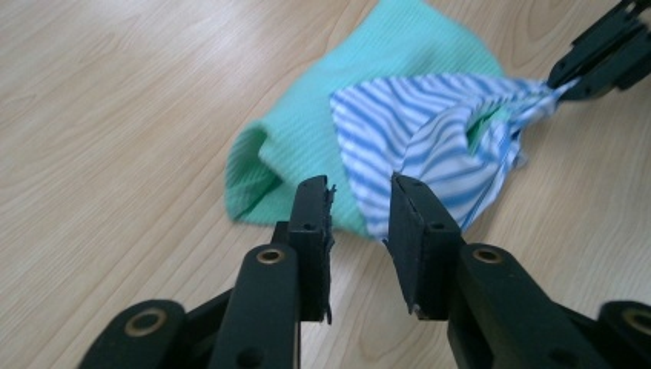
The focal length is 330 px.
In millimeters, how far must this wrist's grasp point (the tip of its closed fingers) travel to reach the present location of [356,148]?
52

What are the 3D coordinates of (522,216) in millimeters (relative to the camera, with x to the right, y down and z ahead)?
(101, 16, 170)

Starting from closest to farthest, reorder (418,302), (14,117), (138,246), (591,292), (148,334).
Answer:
(148,334), (418,302), (591,292), (138,246), (14,117)

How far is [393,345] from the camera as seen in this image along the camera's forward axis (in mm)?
149

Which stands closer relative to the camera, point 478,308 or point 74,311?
point 478,308

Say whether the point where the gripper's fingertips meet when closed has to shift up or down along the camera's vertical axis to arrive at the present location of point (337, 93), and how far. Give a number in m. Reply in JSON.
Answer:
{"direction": "up", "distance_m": 0.055}

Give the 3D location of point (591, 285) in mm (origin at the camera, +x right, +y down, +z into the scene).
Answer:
(123, 46, 152)

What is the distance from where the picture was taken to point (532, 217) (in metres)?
0.169

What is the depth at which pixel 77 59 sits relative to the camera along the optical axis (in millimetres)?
252

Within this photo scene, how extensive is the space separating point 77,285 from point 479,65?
25.6cm

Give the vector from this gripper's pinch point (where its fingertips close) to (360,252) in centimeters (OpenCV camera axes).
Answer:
(0.8, 2.7, 5.5)

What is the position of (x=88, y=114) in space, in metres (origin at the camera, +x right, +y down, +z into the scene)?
(-0.162, -0.048, 0.226)

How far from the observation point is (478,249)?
0.072 meters

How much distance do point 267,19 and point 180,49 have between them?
0.228 feet

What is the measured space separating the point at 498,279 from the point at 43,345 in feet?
0.673

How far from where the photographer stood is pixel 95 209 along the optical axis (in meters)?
0.192

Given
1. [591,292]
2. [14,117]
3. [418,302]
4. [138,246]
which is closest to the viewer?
[418,302]

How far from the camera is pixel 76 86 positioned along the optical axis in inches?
9.40

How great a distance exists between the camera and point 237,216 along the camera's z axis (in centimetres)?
18.1

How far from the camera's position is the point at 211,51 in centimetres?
24.3

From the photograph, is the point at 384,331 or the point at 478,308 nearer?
the point at 478,308

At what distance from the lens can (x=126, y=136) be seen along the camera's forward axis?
0.214 m

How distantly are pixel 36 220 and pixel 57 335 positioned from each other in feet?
0.235

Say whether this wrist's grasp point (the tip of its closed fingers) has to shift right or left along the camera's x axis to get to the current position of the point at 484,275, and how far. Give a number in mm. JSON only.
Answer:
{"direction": "right", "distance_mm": 21}

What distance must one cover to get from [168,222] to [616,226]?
232 mm

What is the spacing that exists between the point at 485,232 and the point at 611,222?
0.062 m

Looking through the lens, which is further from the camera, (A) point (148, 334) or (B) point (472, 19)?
(B) point (472, 19)
